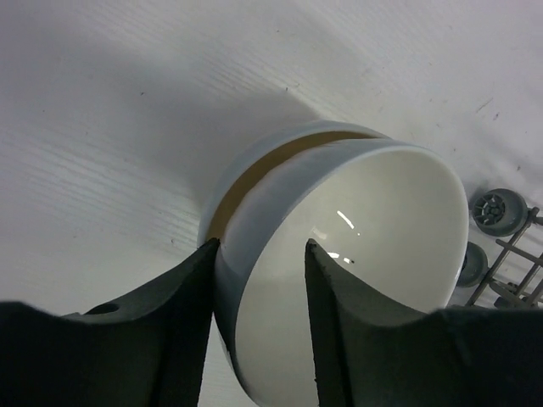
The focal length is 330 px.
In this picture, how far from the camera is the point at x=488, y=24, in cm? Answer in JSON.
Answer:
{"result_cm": 20.5}
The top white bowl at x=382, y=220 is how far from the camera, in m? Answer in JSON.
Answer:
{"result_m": 0.172}
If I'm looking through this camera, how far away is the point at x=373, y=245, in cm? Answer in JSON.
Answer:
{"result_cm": 17.9}
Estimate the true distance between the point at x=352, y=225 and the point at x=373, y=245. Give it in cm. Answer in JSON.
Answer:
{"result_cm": 1.5}
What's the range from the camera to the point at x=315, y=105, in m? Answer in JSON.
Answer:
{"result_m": 0.194}
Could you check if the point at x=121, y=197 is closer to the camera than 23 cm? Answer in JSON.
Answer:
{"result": true}
